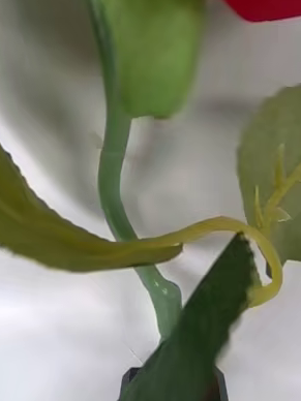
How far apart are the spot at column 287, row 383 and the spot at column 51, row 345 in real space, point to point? 6.5cm
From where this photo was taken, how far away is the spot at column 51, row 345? 11.4cm
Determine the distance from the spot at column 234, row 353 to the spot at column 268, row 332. 1.1cm
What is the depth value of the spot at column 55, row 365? 11.7cm
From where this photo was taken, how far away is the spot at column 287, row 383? 10.9cm
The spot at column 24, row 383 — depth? 12.2cm
